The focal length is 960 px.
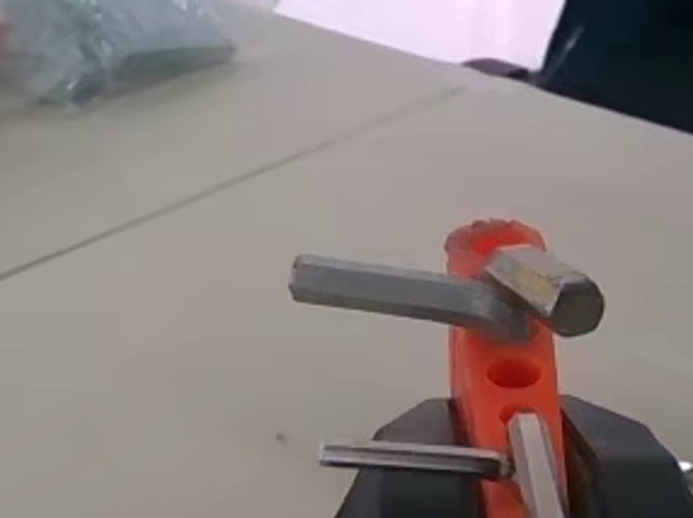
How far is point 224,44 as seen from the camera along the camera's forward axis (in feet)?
1.859

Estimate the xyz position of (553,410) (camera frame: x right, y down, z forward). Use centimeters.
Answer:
(1.8, 1.3, 8.0)

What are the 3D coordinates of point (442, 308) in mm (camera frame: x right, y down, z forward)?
(9, 5, 86)

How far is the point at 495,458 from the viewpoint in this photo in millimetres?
75

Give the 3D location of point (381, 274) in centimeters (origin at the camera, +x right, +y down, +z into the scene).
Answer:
(0.3, 0.2, 8.9)

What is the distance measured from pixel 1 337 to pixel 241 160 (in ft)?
0.601

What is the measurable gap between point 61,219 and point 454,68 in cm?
38.5

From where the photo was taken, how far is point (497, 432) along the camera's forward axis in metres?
0.079

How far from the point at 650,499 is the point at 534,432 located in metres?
0.011

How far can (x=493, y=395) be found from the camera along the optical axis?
0.082m

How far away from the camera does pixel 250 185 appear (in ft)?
1.379

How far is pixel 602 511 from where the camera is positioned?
0.069 metres

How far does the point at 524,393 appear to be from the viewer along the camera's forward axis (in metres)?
0.082

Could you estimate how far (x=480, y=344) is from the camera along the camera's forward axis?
0.087 meters

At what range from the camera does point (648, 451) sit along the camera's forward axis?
0.076 metres
